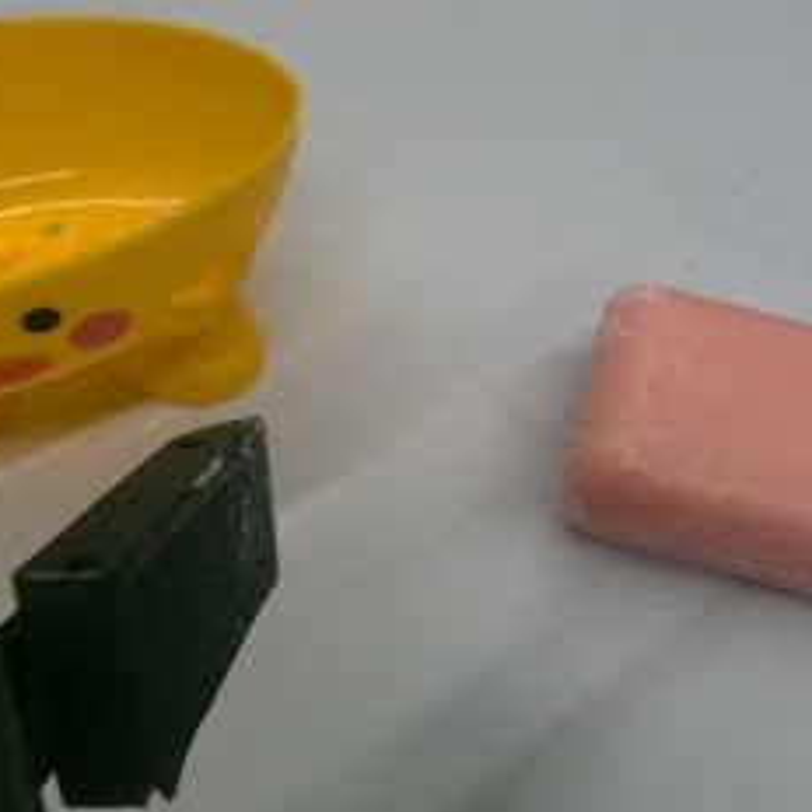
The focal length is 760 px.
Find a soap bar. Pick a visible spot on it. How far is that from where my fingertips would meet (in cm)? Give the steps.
Where the fingertips would meet: pixel (562, 463), depth ≈ 11.2 cm
Soap bar: pixel (757, 442), depth ≈ 13.9 cm
Ahead = object depth - fingertip depth = 13.9 - 11.2 = 2.7 cm
Right of the fingertips ≈ 3.9 cm
Down from the fingertips ≈ -0.2 cm
Distance = √(ahead² + right² + down²) = √(2.7² + 3.9² + (-0.2)²) = 4.7 cm
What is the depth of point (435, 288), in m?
0.193
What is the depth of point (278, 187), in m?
0.139
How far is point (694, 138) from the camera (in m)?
0.238
